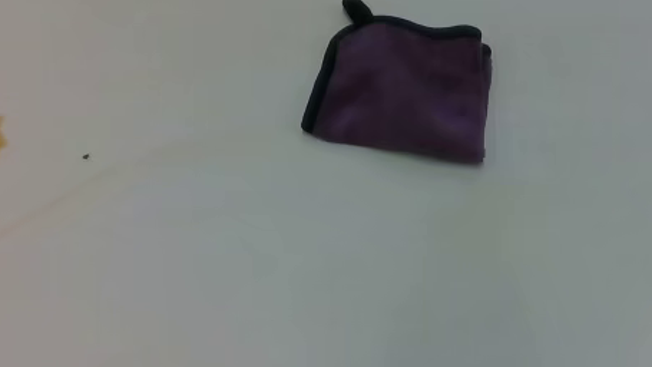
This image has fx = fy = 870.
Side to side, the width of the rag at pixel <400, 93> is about 11.9 centimeters.
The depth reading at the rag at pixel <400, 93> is 59.1 centimeters.
